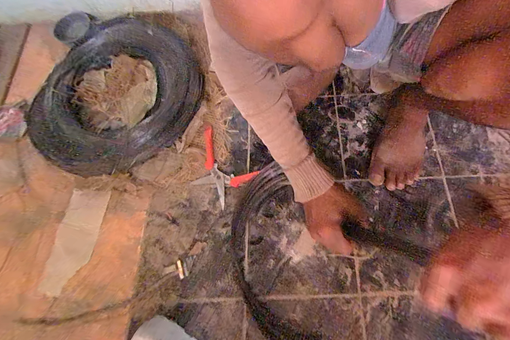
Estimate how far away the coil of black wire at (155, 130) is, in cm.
53.5
